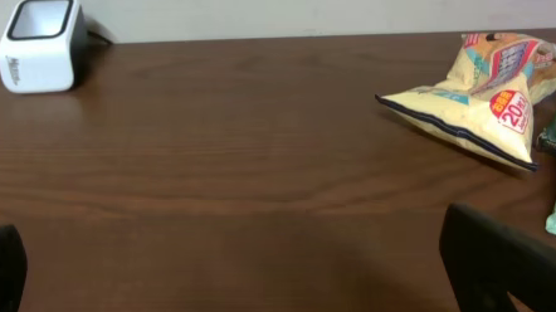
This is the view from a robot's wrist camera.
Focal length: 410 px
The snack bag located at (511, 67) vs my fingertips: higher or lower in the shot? higher
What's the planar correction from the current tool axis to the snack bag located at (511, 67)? 26.8 cm to the right, 5.5 cm down
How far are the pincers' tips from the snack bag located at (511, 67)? 39.7 cm
